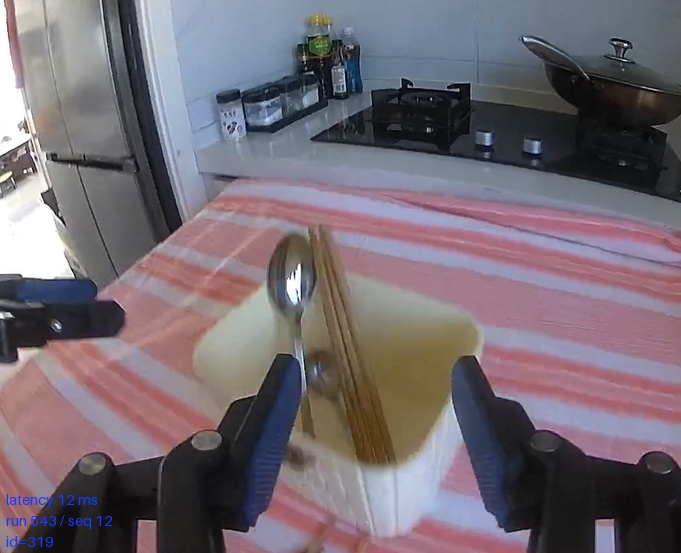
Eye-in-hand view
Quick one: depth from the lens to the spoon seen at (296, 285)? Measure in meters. 0.297
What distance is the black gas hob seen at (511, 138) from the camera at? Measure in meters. 0.684
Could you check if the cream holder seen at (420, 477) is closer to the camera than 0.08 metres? No.
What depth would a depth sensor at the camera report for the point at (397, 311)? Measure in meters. 0.279
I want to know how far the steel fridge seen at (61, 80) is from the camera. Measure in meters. 0.867
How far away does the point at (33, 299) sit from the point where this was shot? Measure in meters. 0.197
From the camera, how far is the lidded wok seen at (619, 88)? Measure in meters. 0.484
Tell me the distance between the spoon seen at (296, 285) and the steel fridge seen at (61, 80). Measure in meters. 1.140
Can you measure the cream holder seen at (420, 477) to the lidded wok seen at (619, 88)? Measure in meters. 0.649
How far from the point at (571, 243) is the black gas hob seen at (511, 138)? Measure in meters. 0.299
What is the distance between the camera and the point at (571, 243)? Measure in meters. 0.483
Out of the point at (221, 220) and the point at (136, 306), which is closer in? point at (136, 306)
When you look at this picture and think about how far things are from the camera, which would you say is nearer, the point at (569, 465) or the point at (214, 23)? point at (569, 465)
